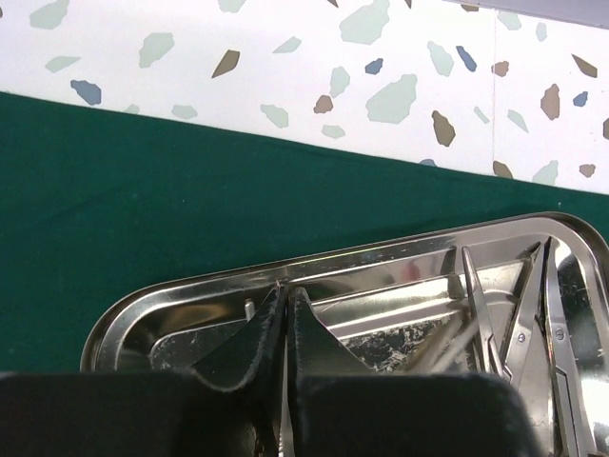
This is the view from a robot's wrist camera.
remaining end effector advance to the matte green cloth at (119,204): 3.8 cm
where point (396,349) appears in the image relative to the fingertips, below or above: below
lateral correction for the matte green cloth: left
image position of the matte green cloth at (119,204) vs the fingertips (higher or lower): higher
